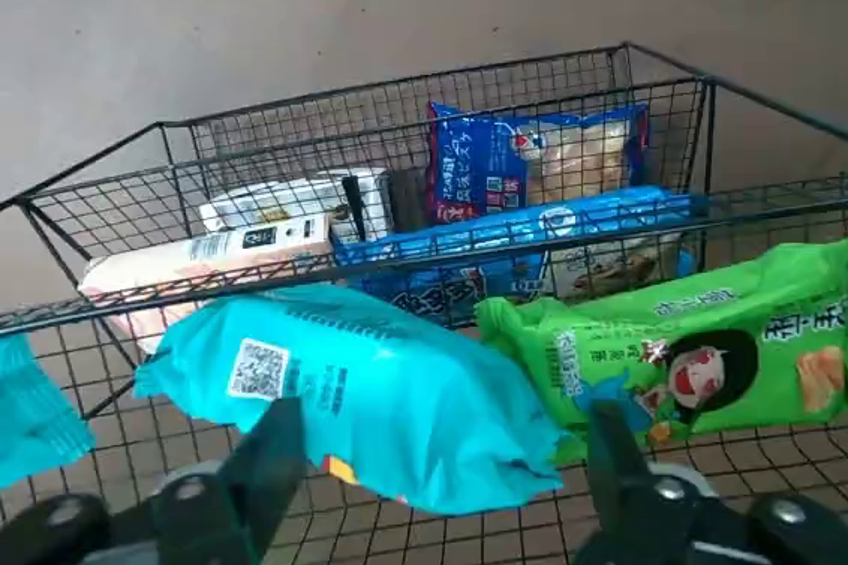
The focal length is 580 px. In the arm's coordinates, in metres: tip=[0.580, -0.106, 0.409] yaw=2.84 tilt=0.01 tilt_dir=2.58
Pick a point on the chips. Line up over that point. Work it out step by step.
Chips: pixel (360, 394)
Going straight down, the gripper lands at: (449, 412)
Error right in the image ≈ -0.023 m
Error up in the image ≈ 0.007 m
Image right, in the arm's axes = (cos(yaw), sin(yaw)) = (cos(2.84), sin(2.84)) = (-0.955, 0.297)
Image up, in the arm's axes = (-sin(yaw), cos(yaw)) = (-0.297, -0.955)
Move = error right × image right + error up × image up = -0.023 × (-0.955, 0.297) + 0.007 × (-0.297, -0.955) = (0.020, -0.014) m
New position = tip + move = (0.580, -0.106) + (0.020, -0.014) = (0.600, -0.120) m
Length of the move = √(0.020² + (-0.014)²) = 0.024 m
Already lined up (within 0.02 m)? 0.024 ≥ 0.02, so no
